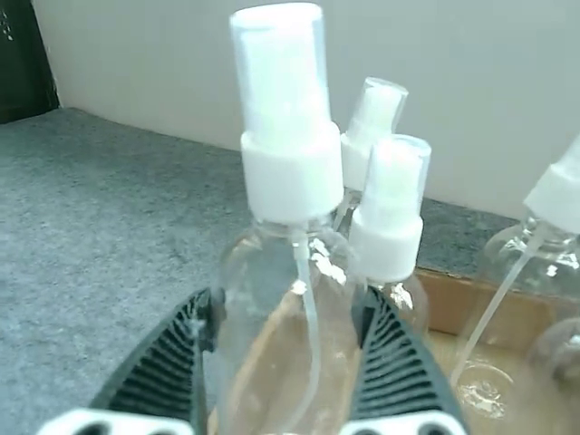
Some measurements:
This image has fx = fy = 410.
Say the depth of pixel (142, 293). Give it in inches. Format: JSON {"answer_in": 10.7}
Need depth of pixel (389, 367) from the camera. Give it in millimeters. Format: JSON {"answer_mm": 92}
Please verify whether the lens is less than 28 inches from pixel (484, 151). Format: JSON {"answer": true}
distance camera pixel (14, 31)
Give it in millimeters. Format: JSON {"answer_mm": 534}
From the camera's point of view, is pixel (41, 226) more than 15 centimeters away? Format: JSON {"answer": true}
